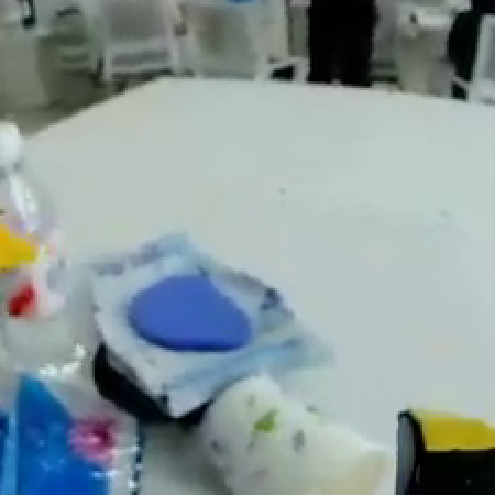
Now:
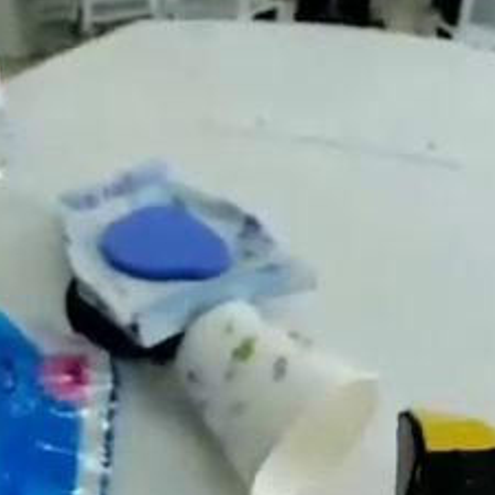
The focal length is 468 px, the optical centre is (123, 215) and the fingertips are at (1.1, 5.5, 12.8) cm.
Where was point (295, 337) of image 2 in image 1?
[313, 411]
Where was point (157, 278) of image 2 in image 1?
[183, 348]
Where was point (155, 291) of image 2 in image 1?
[182, 362]
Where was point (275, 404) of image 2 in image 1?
[293, 473]
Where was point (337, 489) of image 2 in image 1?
out of view
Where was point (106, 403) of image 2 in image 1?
[132, 464]
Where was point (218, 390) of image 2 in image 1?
[241, 458]
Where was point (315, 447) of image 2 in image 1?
out of view
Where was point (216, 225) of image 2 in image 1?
[238, 297]
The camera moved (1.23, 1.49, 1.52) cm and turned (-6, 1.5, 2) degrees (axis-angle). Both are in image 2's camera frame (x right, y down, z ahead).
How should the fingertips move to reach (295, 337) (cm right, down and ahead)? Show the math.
In image 1: (313, 411)
Lens distortion: too large to triangulate
Estimated depth ≈ 18.2 cm
Right of the camera ≈ 7.2 cm
Down from the camera ≈ 5.1 cm
Offset = (right, down, depth) - fingertips = (7.2, 5.1, 18.2) - (1.1, 5.5, 12.8) = (6.1, -0.4, 5.4) cm
Between the fingers? no
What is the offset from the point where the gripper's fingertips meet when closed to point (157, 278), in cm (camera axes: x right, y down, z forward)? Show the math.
In image 1: (183, 348)
Lens distortion: too large to triangulate
Estimated depth ≈ 27.3 cm
Right of the camera = (x - centre x) * depth / focal length = (157 - 123) * 27.3 / 468 = 2.0 cm
Down from the camera = (y - centre y) * depth / focal length = (278 - 215) * 27.3 / 468 = 3.7 cm
Offset = (right, down, depth) - fingertips = (2.0, 3.7, 27.3) - (1.1, 5.5, 12.8) = (0.9, -1.8, 14.5) cm
Between the fingers? no
